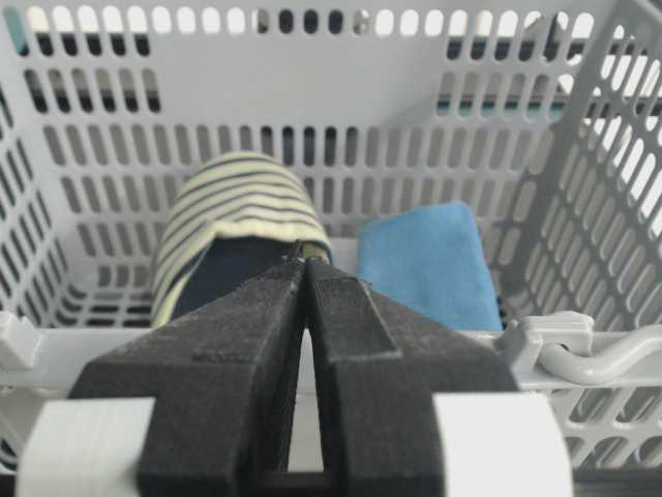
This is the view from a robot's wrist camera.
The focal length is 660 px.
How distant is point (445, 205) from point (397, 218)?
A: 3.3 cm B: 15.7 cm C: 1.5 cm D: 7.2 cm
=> A
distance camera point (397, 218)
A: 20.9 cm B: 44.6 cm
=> B
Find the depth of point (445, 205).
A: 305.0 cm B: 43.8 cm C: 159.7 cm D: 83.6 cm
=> B
